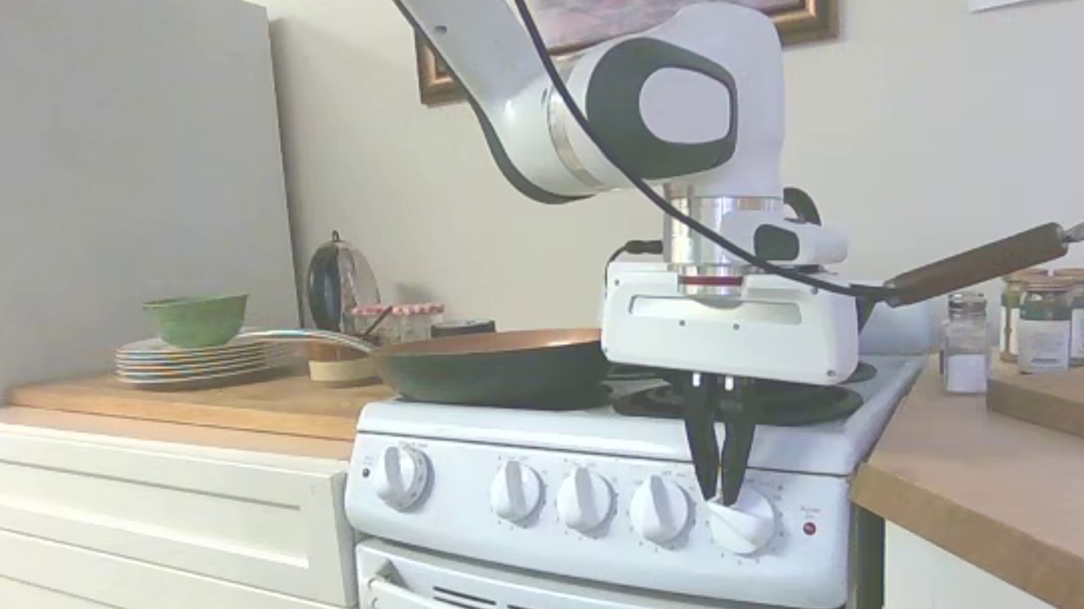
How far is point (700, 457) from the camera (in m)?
0.593
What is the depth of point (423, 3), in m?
0.505
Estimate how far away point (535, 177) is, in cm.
55.4
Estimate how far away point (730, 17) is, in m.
0.519
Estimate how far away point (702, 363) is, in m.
0.577
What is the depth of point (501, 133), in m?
0.557
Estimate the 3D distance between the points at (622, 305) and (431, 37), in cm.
23.4
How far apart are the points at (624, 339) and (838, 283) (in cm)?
17.4
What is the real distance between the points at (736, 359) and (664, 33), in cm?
22.2
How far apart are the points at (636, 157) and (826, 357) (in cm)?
17.9
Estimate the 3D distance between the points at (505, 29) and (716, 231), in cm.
20.0
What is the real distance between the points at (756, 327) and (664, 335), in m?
0.077
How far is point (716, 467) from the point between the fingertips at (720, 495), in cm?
2.2
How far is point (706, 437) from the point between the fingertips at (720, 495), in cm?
4.8
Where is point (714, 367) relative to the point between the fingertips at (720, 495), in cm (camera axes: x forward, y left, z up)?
-2.7, 0.8, 9.8
